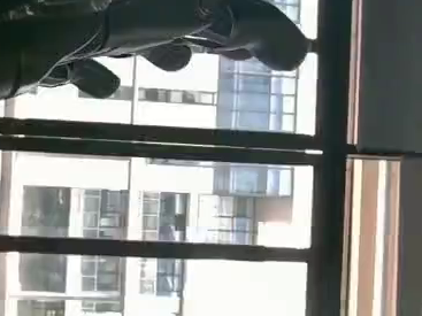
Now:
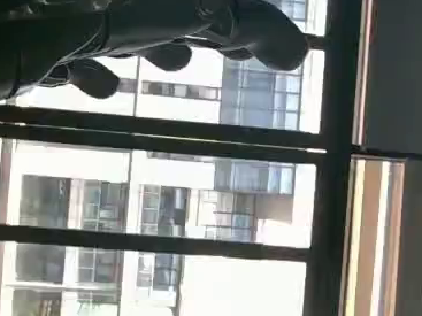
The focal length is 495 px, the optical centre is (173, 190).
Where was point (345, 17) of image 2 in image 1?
[336, 19]
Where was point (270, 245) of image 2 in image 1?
[271, 246]
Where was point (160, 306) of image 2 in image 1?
[164, 312]
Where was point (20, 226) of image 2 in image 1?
[22, 237]
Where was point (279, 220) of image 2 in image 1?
[279, 221]
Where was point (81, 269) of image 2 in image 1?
[83, 278]
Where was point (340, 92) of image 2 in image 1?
[335, 94]
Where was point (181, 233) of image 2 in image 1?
[182, 238]
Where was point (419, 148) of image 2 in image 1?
[414, 147]
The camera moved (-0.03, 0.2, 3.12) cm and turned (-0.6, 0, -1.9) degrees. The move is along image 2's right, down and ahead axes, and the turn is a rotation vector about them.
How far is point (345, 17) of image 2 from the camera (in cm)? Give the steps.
Same point in image 1: (336, 19)
Lens distortion: small
With the camera's turn undone = (336, 19) rotated by (0.6, 0, 1.9) degrees = (342, 19)
Disparity in x = 342 − 345 = -3 px, too small to triangulate
Estimated depth ≈ 271.1 cm
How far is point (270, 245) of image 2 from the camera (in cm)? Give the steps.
Same point in image 1: (271, 246)
Lens distortion: small
With the camera's turn undone = (271, 246) rotated by (0.6, 0, 1.9) degrees = (269, 244)
Disparity in x = 269 − 270 = -1 px, too small to triangulate
Estimated depth ≈ 270.9 cm
